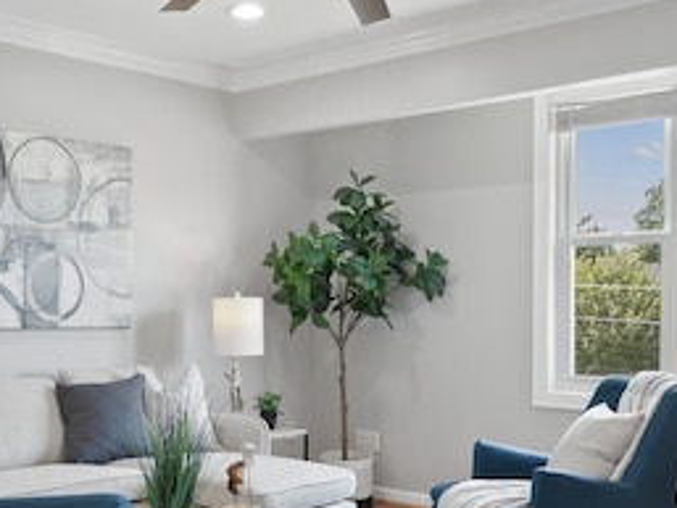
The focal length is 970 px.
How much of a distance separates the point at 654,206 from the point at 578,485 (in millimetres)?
2198

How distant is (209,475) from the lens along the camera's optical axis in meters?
4.18

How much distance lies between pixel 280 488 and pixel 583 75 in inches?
90.7

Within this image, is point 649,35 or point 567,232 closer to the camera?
point 649,35

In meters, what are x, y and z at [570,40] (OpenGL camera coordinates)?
(1.03, 0.96, -4.69)

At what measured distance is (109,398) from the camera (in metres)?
4.44

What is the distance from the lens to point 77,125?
506 cm

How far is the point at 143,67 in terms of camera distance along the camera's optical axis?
543 cm

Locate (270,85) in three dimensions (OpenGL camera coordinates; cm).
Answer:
(-42, 99, -582)

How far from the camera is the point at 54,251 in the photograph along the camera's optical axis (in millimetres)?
4844

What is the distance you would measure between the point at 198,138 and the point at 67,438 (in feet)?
7.04

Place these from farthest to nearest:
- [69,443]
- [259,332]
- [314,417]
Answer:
1. [314,417]
2. [259,332]
3. [69,443]

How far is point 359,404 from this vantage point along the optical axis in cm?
624

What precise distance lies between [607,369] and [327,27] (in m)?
2.33

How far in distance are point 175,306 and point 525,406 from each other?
6.70ft

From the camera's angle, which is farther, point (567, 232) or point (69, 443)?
point (567, 232)

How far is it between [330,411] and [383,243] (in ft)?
4.11

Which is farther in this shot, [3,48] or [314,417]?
[314,417]

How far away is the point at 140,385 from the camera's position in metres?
4.64

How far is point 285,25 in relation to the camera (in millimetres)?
4967

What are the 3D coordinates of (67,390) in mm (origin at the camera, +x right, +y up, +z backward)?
(-1286, -648, -4434)

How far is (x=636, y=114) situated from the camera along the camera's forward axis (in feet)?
17.4

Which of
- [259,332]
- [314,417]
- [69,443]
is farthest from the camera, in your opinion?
[314,417]
